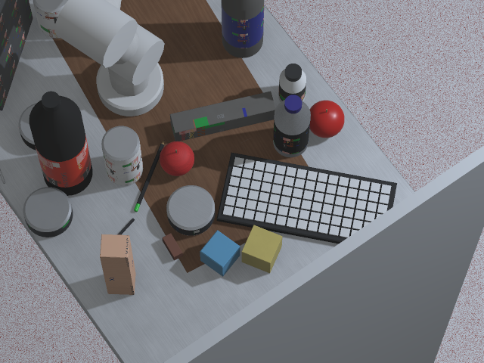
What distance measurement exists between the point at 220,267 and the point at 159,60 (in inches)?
15.03

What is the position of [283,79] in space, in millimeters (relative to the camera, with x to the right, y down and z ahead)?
(74, -181, 3093)

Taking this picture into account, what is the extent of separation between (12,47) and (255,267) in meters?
0.591

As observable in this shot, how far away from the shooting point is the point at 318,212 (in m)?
3.073

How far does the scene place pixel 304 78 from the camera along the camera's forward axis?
309.9 centimetres

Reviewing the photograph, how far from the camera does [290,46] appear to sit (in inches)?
126.46

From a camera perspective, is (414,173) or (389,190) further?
(414,173)

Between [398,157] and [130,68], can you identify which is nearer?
[130,68]

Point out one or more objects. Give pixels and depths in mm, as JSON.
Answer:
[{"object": "keyboard", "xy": [301, 199], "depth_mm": 3082}, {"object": "can", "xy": [190, 210], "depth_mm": 3051}]

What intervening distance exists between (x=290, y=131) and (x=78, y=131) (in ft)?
1.240

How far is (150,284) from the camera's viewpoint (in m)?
3.037

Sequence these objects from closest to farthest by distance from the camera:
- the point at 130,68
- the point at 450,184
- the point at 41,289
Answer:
1. the point at 450,184
2. the point at 130,68
3. the point at 41,289

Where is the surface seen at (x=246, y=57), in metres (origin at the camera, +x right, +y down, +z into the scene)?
(0.008, -0.228, 3.200)

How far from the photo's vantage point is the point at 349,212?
10.070ft

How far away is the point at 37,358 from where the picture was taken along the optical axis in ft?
12.909

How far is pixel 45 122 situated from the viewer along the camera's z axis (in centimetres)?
285.9

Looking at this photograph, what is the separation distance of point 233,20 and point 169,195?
0.331m

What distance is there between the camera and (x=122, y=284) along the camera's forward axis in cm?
298.0
